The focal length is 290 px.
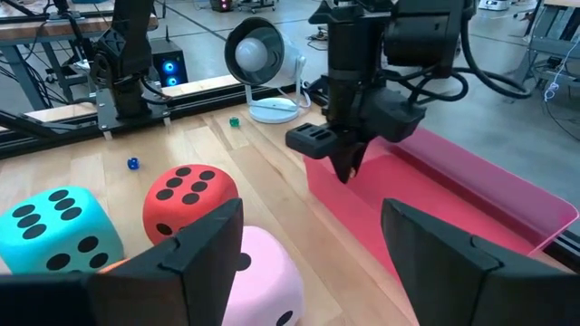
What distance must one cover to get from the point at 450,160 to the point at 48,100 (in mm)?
1913

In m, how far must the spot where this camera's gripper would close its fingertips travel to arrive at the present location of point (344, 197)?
0.239

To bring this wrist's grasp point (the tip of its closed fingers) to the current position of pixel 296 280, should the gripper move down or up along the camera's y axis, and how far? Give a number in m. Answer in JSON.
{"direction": "down", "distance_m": 0.076}

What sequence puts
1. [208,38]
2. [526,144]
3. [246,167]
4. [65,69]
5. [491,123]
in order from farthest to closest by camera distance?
[208,38] > [65,69] > [491,123] > [526,144] > [246,167]

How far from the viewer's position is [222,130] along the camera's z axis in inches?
22.11

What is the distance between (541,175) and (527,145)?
0.360m

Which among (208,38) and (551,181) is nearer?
(551,181)

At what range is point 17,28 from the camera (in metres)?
1.309

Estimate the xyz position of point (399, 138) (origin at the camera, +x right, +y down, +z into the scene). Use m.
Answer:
(0.116, -0.024, 0.310)

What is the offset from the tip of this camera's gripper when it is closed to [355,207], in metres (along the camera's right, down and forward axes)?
(0.064, 0.034, 0.219)

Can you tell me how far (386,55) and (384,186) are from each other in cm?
19.8

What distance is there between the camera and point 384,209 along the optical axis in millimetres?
106

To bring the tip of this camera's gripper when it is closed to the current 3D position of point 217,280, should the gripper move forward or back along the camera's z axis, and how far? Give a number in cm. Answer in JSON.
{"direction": "back", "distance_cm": 3.1}

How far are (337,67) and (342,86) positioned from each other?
0.074 feet

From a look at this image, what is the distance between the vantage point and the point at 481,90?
2.808 metres

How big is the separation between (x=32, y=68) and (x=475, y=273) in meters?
1.976

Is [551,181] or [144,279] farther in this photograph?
[551,181]

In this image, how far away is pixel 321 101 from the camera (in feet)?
2.122

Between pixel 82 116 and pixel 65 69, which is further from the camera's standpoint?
pixel 65 69

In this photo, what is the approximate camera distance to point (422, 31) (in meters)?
0.270

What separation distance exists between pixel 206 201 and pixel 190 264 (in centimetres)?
23.7

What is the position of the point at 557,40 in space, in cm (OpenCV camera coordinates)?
(207.9, -92.9, 226.0)

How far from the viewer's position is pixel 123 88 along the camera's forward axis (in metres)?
0.526

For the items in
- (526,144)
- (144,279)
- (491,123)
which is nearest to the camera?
(144,279)

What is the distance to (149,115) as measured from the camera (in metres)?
0.564

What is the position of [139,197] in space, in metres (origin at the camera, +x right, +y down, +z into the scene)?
(-0.210, 0.052, 0.410)

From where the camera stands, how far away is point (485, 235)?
1.160ft
